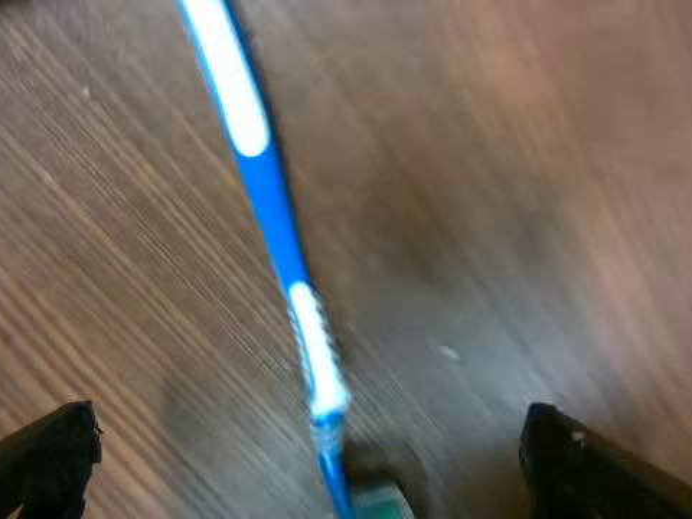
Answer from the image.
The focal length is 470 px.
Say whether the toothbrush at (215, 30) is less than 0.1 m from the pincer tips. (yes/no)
yes

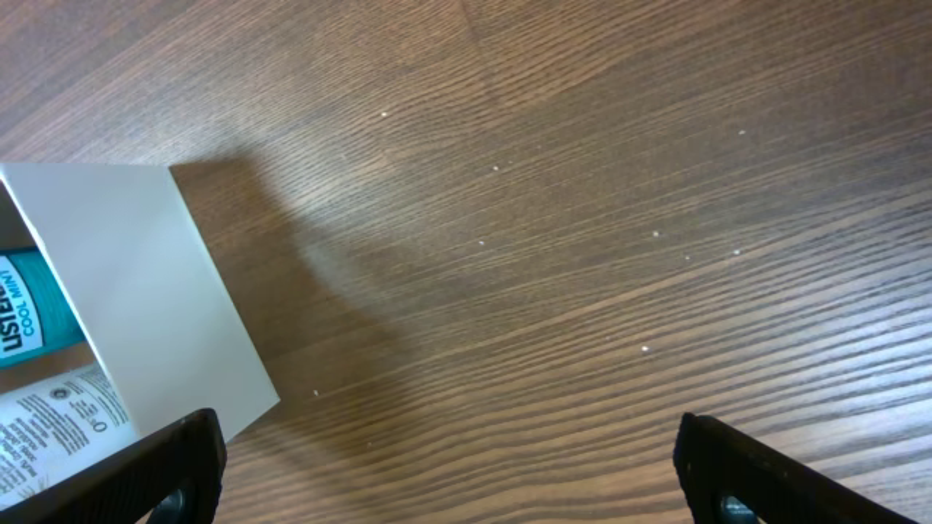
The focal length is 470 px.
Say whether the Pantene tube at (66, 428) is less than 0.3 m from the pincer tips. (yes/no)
yes

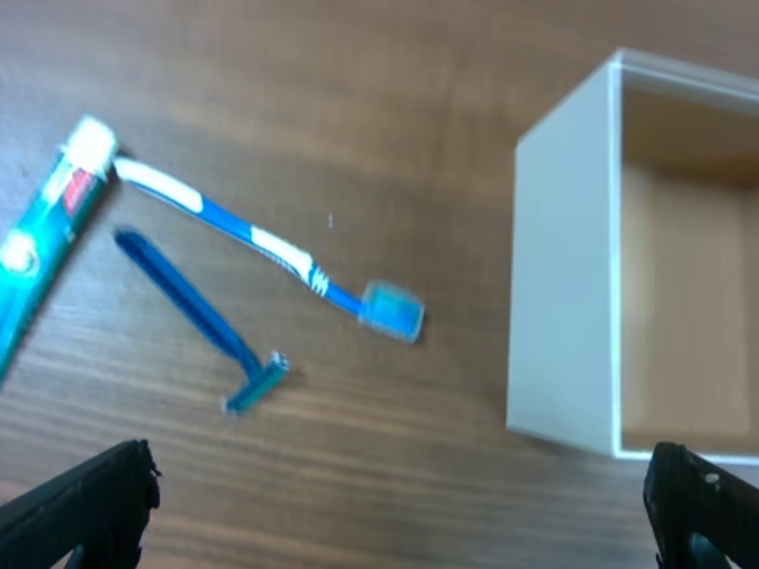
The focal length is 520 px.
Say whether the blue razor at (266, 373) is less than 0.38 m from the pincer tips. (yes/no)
yes

